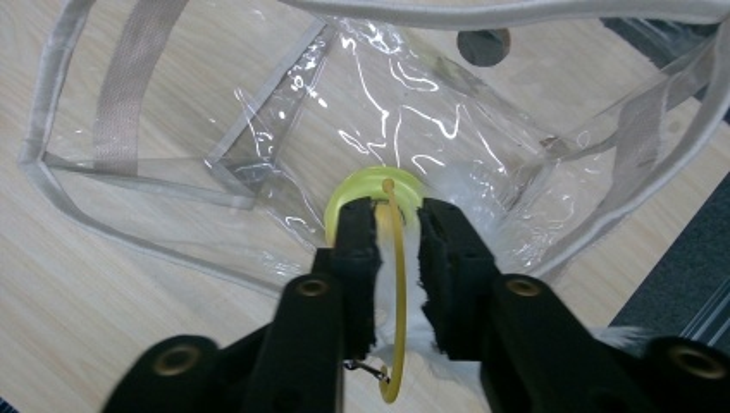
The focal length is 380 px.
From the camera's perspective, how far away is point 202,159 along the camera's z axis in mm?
330

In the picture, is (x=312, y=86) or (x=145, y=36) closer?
(x=145, y=36)

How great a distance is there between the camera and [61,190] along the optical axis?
0.202 meters

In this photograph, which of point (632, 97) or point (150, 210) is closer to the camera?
point (632, 97)

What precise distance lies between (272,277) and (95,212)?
167mm

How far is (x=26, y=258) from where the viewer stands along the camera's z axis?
12.81 inches

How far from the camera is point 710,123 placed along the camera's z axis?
124 mm

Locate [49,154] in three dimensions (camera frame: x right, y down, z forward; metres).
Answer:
(-0.184, -0.030, 0.216)

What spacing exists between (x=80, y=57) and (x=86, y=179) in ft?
0.359

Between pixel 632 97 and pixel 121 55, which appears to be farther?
pixel 121 55

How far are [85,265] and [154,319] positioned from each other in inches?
3.02

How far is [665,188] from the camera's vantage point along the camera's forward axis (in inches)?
13.28

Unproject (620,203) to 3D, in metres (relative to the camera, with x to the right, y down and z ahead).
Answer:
(0.090, -0.001, 0.131)

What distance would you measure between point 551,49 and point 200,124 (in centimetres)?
32.5

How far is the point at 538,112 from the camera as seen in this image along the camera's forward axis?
0.337 meters

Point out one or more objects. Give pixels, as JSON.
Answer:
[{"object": "thin yellow hoop", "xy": [400, 284]}, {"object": "yellow toy", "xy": [371, 184]}]

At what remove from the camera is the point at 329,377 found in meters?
0.050

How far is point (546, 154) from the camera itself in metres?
0.328
